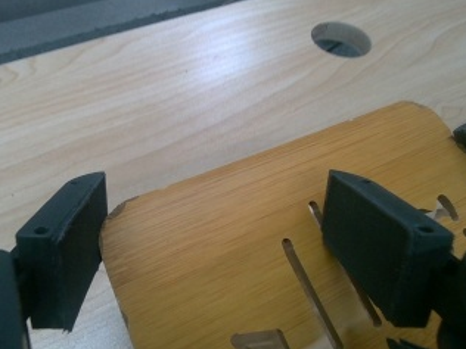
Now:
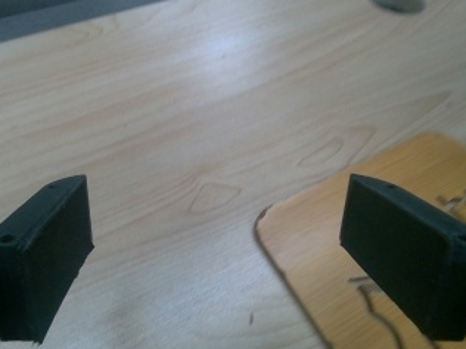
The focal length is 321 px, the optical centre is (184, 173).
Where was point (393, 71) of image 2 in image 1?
[322, 126]
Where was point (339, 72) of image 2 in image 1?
[263, 128]
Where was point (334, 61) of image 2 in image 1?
[259, 113]
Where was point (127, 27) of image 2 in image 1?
[43, 72]
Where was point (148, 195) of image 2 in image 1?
hidden
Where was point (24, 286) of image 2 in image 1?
on the gripper
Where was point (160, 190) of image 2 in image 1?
hidden
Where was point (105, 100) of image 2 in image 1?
out of view
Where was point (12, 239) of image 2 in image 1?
on the gripper
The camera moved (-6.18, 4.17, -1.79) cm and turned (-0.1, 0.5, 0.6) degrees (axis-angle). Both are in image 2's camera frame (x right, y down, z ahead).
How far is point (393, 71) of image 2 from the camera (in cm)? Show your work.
Match in image 1: (322, 126)
Lens distortion: small
Corrected for the turn = (322, 126) rotated by (0.1, -0.5, -0.6) degrees = (318, 124)
Disparity in x = 318 - 393 = -75 px
Pixels from centre = 318 - 184 = 134 px
Depth = (focal length * move right - pixels from centre * move ahead) / disparity = (321 * (-6.18) - 134 * (-1.79)) / (-75) = (-1983.78 - (-239.86)) / (-75) = -1743.92 / (-75) = 23.3 cm
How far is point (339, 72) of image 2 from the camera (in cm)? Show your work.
Match in image 1: (263, 128)
Lens distortion: small
Corrected for the turn = (263, 128) rotated by (0.1, -0.5, -0.6) degrees = (260, 127)
Disparity in x = 260 - 339 = -79 px
Pixels from centre = 260 - 184 = 76 px
Depth = (focal length * move right - pixels from centre * move ahead) / disparity = (321 * (-6.18) - 76 * (-1.79)) / (-79) = (-1983.78 - (-136.04)) / (-79) = -1847.74 / (-79) = 23.4 cm
